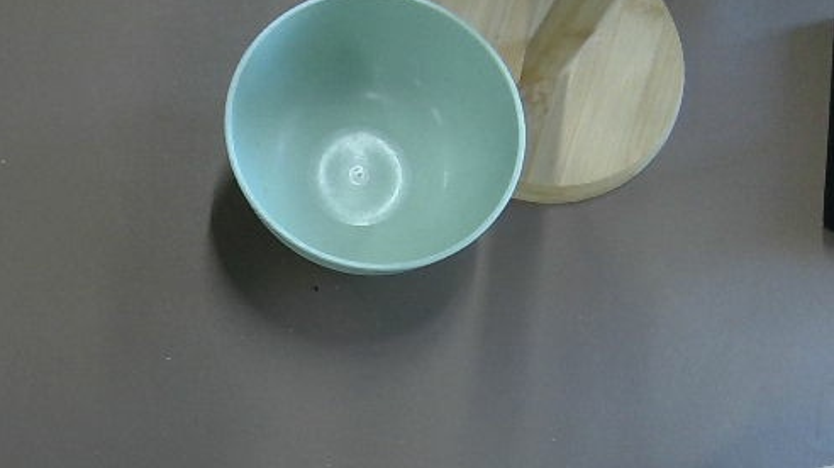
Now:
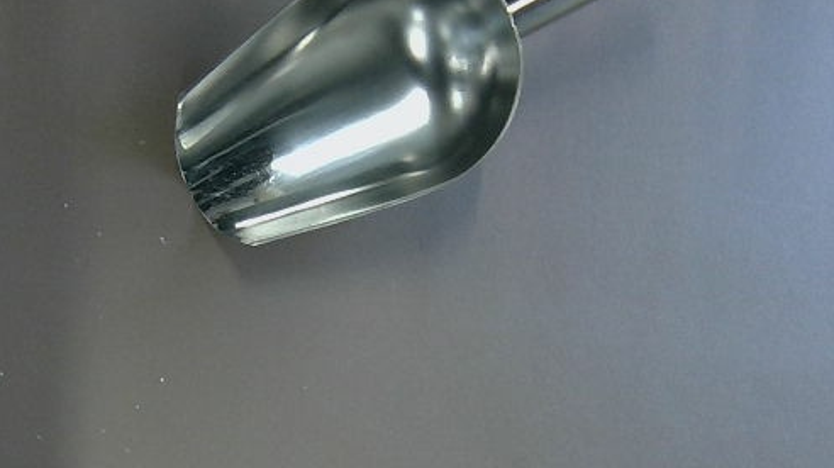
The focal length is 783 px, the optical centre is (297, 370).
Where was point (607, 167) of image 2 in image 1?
out of view
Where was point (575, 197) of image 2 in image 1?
out of view
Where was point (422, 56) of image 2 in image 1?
out of view
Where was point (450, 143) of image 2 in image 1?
out of view
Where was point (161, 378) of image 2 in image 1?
out of view
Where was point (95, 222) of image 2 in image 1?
out of view
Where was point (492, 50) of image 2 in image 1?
out of view
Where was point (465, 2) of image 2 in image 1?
out of view
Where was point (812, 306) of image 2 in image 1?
out of view
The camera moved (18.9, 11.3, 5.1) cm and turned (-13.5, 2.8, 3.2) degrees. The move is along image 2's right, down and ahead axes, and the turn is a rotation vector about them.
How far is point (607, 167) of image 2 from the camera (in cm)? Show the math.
In image 1: out of view, so can't triangulate
Depth by eye ~ 37.1 cm
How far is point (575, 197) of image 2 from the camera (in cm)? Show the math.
In image 1: out of view, so can't triangulate
Depth by eye ~ 37.1 cm
